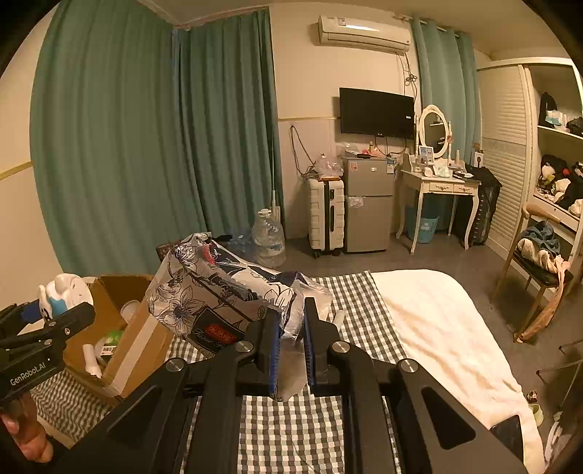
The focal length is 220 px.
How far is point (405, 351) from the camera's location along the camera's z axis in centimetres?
37.6

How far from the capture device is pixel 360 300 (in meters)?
0.518

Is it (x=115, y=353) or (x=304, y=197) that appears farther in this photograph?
(x=304, y=197)

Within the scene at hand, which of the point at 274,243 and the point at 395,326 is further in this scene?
the point at 274,243

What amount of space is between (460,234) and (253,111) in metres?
2.432

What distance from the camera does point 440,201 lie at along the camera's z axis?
6.345ft

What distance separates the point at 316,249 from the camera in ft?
6.128

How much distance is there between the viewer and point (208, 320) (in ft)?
0.385

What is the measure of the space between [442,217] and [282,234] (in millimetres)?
1738

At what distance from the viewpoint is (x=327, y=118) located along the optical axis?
1748 mm

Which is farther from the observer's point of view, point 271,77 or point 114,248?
point 271,77

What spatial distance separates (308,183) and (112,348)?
1.591 meters

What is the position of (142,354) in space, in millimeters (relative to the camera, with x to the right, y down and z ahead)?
(-275, 203, 309)

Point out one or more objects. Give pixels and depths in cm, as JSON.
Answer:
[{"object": "floral bag", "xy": [215, 295], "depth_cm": 11.6}]

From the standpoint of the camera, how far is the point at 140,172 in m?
1.256

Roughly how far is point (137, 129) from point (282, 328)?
5.674ft

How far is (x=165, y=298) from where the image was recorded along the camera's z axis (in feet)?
0.387

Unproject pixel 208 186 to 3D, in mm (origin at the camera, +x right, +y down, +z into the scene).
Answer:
(-820, -568, 2059)
